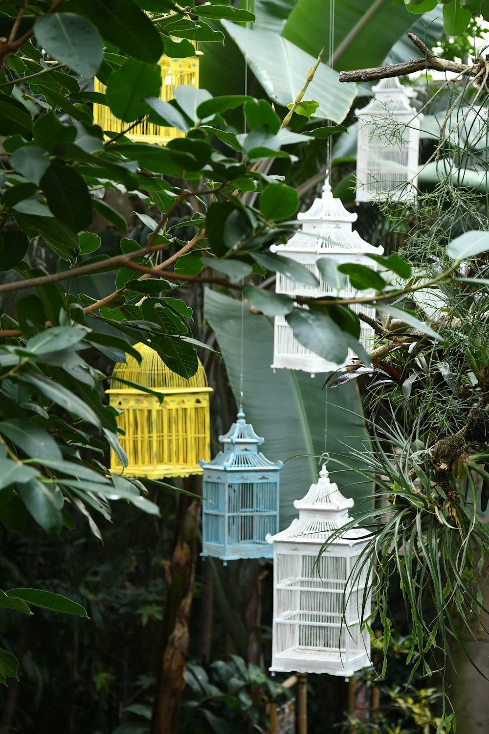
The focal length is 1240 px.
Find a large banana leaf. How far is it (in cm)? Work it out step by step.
Location: (288, 406)
Opposite edges: (209, 291), (363, 507)
Apparent size = sqrt((363 - 209)**2 + (507 - 291)**2) = 265 px
Physical size ~ 92.8 cm
Depth = focal length * physical size / apparent size = 1240 * 92.8 / 265 = 434.2 cm
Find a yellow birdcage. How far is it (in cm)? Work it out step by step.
Location: (162, 421)
Opposite edges: (142, 343), (174, 475)
Apparent size = sqrt((174 - 142)**2 + (475 - 343)**2) = 136 px
Physical size ~ 46.3 cm
Depth = focal length * physical size / apparent size = 1240 * 46.3 / 136 = 422.1 cm
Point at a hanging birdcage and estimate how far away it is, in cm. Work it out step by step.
Location: (320, 588)
Opposite edges: (319, 672), (323, 466)
Apparent size = sqrt((323 - 319)**2 + (672 - 466)**2) = 206 px
Physical size ~ 60.1 cm
Depth = focal length * physical size / apparent size = 1240 * 60.1 / 206 = 361.8 cm
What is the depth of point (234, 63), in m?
4.707
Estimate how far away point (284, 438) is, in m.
4.313
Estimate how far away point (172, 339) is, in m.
2.569
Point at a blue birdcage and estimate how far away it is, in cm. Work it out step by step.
Location: (239, 496)
Opposite edges: (234, 559), (242, 409)
Apparent size = sqrt((242 - 234)**2 + (559 - 409)**2) = 150 px
Physical size ~ 48.7 cm
Depth = focal length * physical size / apparent size = 1240 * 48.7 / 150 = 402.6 cm
